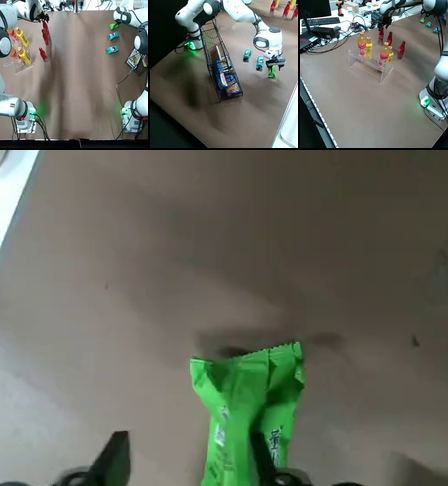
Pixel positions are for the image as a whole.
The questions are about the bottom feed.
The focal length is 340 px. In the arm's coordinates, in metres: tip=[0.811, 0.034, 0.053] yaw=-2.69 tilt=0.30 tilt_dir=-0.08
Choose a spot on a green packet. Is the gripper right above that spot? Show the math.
Green packet: pixel (248, 411)
Spot straight below the gripper: (214, 421)
Gap right in the picture: about 0.026 m
Gap up in the picture: about 0.015 m
Picture right, in the arm's axes = (cos(yaw), sin(yaw)) = (cos(-2.69), sin(-2.69)) = (-0.900, -0.436)
Picture up, in the arm's axes = (-sin(yaw), cos(yaw)) = (0.436, -0.900)
Move = gap right * picture right + gap up * picture up = 0.026 * (-0.900, -0.436) + 0.015 * (0.436, -0.900) = (-0.017, -0.025) m
New position = tip + move = (0.811, 0.034) + (-0.017, -0.025) = (0.794, 0.009) m
Length of the move = sqrt((-0.017)^2 + (-0.025)^2) = 0.030 m
Lined up (within 0.02 m)? 0.030 >= 0.02, so no
